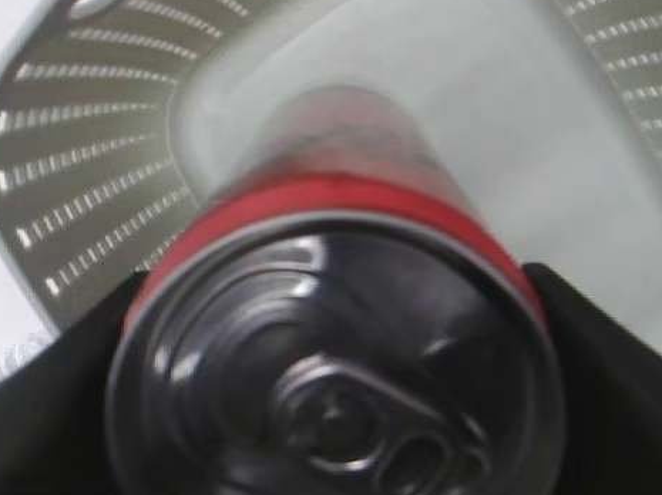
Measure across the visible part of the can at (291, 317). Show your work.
Actual span ≈ 5.1 cm
Edges: (127, 317), (541, 317)
Span in the image = 541 − 127 = 414 px
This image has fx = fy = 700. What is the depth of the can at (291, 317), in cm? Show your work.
Depth = focal length × actual span ÷ span in the image = 700 × 5.1 ÷ 414 = 8.6 cm
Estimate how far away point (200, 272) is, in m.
0.082
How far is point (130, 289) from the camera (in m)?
0.110
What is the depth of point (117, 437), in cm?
8.6
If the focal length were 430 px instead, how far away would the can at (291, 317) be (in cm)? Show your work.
Depth = focal length × actual span ÷ span in the image = 430 × 5.1 ÷ 414 = 5.3 cm
